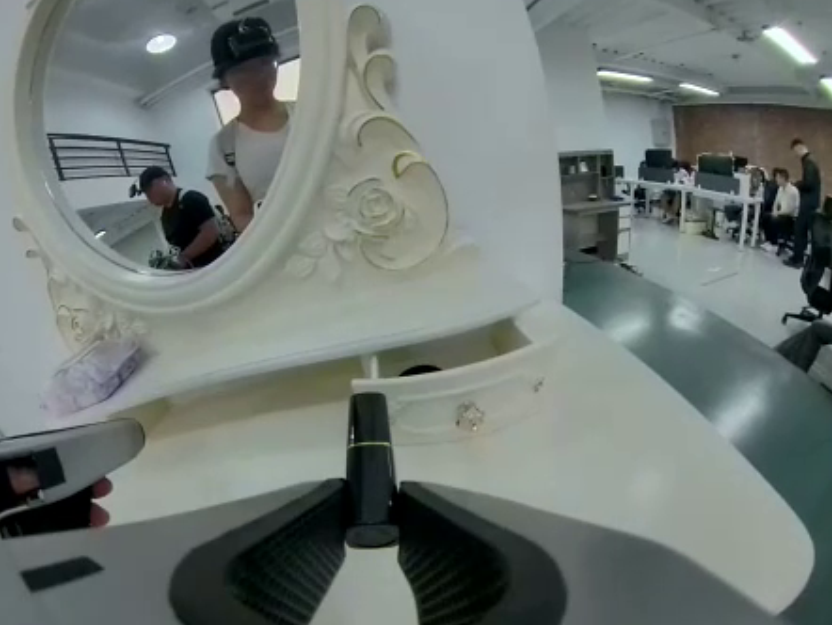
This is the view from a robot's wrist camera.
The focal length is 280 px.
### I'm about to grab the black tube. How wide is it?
1.9 cm

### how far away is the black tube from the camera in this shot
12.2 cm

